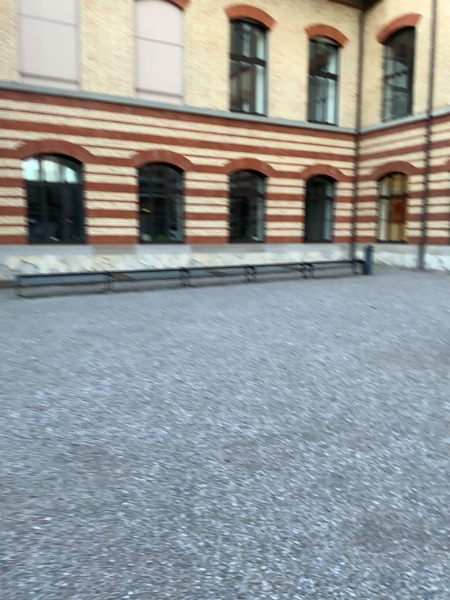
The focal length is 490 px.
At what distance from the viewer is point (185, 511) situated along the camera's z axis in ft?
8.87

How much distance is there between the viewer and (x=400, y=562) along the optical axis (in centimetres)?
232

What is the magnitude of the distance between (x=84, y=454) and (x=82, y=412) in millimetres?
784

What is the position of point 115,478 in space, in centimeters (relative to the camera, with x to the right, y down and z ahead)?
(-67, 114, 306)

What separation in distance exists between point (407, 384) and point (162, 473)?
277 centimetres

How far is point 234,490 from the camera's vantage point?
2924mm

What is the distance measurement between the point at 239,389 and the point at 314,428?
108 centimetres

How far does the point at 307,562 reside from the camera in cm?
233

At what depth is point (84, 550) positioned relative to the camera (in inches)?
93.6

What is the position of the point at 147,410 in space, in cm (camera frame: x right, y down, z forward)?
(-65, 99, 419)

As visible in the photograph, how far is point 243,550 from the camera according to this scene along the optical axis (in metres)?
2.40

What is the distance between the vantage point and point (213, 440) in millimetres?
3604

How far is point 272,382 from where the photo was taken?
4922 millimetres

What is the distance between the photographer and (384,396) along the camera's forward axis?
4.51 m

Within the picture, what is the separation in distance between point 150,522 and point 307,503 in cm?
88

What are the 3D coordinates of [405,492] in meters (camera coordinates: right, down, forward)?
(1.07, 1.17, 2.92)
